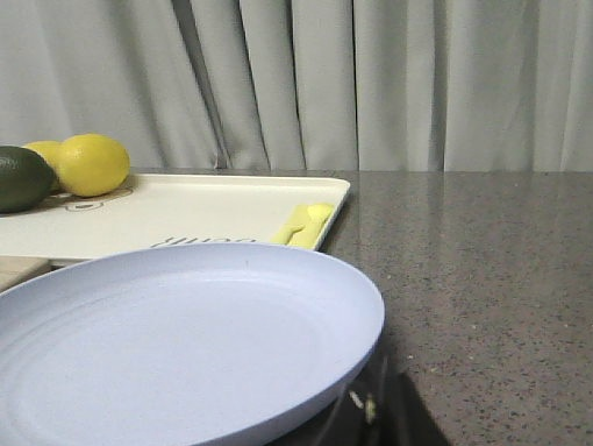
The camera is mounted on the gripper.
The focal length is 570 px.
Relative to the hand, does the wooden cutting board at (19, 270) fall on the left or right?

left

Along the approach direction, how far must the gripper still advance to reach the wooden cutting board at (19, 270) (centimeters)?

28.9

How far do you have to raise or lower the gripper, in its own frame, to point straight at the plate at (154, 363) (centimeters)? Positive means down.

9.0

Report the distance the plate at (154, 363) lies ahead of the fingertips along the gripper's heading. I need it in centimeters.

17.7

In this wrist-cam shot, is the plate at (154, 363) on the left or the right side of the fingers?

left

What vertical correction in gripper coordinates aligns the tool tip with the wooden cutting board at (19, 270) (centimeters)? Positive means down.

7.8

